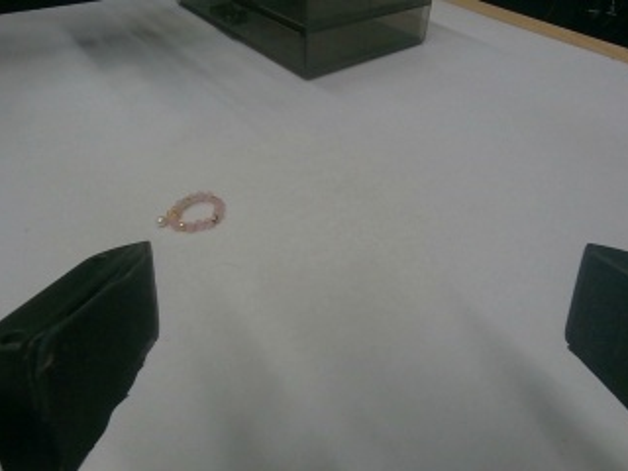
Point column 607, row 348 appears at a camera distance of 7.9 cm.
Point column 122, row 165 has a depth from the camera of 24.7 cm.
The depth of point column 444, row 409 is 14.6 cm.
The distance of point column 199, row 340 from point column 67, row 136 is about 18.5 cm.
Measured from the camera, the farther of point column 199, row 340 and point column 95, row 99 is point column 95, row 99.
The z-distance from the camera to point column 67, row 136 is 27.0 cm.
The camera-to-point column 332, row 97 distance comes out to 30.5 cm.
